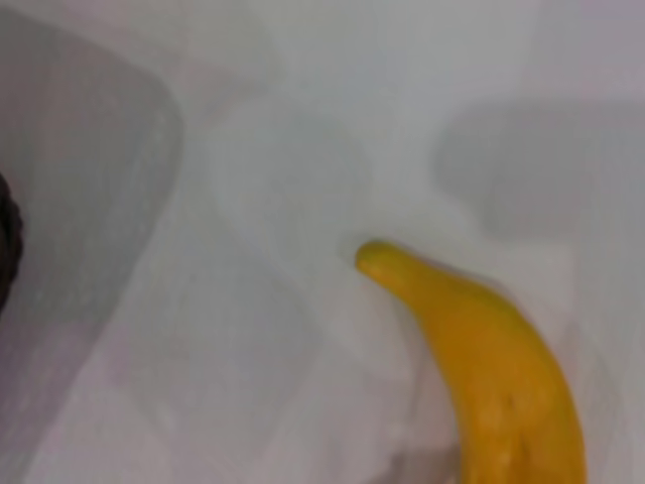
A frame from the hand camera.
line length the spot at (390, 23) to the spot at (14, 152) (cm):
13.2
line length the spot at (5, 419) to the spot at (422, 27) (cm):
18.6
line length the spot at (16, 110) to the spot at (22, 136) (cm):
0.9
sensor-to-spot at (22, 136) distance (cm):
20.3
